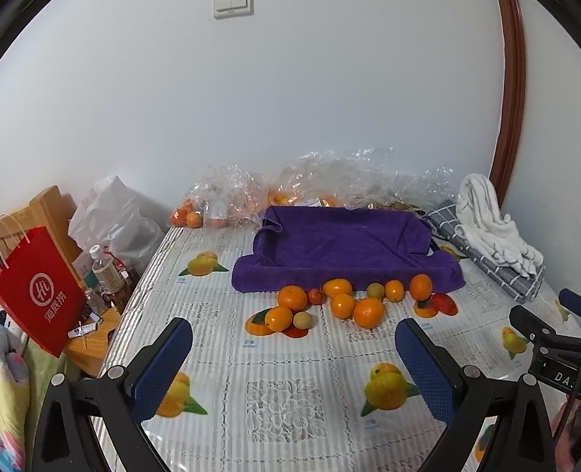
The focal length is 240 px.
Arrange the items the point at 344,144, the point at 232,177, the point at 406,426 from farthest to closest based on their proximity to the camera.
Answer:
the point at 344,144 > the point at 232,177 > the point at 406,426

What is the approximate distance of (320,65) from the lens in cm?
45.3

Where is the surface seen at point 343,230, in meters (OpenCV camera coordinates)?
(0.110, -0.012, 0.499)

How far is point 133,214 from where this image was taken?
19.69 inches

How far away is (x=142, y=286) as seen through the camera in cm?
35.6

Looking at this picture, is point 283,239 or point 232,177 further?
point 232,177

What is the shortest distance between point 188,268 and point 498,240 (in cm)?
61.8

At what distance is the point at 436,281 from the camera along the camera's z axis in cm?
34.1

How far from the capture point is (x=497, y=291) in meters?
0.330

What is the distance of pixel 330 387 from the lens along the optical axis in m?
0.225

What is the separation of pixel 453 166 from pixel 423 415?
2.188 ft

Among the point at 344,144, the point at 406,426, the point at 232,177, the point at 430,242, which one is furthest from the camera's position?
the point at 344,144

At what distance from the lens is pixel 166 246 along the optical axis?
45.4 cm

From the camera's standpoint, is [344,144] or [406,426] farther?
[344,144]

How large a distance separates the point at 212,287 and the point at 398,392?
0.303 meters

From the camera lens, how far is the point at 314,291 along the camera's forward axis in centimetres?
33.1

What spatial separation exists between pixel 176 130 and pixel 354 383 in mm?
630

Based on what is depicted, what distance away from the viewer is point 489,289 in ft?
1.110

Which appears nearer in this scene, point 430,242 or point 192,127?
point 430,242

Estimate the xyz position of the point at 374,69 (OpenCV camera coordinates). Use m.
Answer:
(0.195, -0.400, 0.453)

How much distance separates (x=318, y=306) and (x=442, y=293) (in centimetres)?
21.4

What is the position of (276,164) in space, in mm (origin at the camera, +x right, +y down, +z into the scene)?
(-35, -177, 580)

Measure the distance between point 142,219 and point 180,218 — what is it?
138 mm
